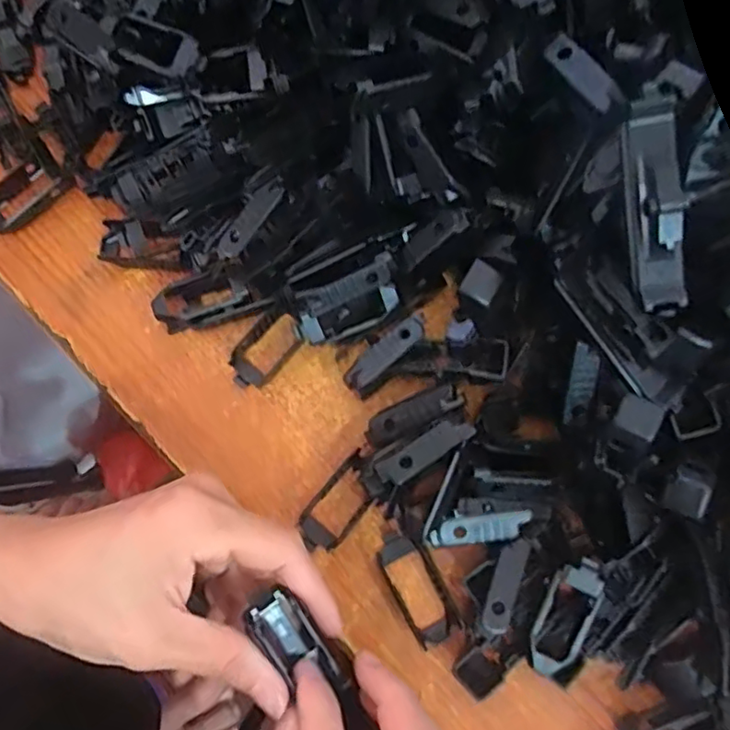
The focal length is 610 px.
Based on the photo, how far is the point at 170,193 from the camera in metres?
0.306

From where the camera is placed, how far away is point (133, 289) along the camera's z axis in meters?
0.308

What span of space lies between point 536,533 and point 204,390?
0.557ft

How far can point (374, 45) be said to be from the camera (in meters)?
0.276

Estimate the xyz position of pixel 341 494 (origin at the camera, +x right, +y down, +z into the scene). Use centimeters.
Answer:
(-1.1, 6.1, 28.3)

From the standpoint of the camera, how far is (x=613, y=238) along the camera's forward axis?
24.8 centimetres

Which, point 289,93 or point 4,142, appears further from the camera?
point 4,142

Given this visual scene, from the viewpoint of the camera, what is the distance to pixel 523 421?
278mm

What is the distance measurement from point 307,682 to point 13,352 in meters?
0.655

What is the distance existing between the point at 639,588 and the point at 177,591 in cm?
19.5

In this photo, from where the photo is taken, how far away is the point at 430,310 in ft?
1.029

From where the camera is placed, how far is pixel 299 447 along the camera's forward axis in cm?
29.2

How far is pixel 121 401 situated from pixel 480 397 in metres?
0.172

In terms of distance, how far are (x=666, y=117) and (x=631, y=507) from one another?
16.0 cm

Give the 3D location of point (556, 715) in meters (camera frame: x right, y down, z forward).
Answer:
(0.084, 0.154, 0.268)

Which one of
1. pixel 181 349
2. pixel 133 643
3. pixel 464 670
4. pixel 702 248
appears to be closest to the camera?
pixel 133 643

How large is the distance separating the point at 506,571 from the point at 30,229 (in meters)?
0.289

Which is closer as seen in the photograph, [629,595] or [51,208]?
[629,595]

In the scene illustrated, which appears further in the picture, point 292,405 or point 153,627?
point 292,405

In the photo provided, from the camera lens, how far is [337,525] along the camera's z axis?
0.281 meters

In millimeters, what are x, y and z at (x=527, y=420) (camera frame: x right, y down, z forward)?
(73, 25, 278)

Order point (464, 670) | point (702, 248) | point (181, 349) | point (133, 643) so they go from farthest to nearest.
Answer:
point (181, 349) → point (464, 670) → point (702, 248) → point (133, 643)

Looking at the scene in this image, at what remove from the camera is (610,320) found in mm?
242
